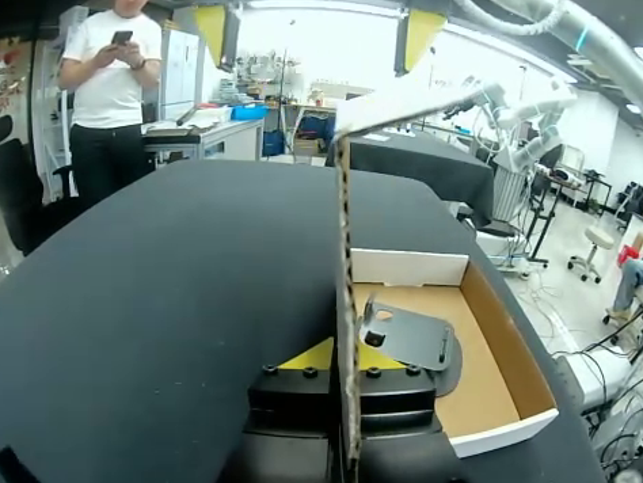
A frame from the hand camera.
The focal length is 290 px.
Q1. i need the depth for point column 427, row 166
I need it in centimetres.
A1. Around 111.2 centimetres.

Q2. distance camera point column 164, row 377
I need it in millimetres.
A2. Maybe 179 millimetres.

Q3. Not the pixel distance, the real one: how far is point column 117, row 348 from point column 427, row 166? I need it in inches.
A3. It's about 46.7 inches.

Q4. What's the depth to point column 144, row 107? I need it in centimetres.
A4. Roughly 280.9 centimetres from the viewpoint.

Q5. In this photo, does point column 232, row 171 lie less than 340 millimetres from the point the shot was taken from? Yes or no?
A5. no

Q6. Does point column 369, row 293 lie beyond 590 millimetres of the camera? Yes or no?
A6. no

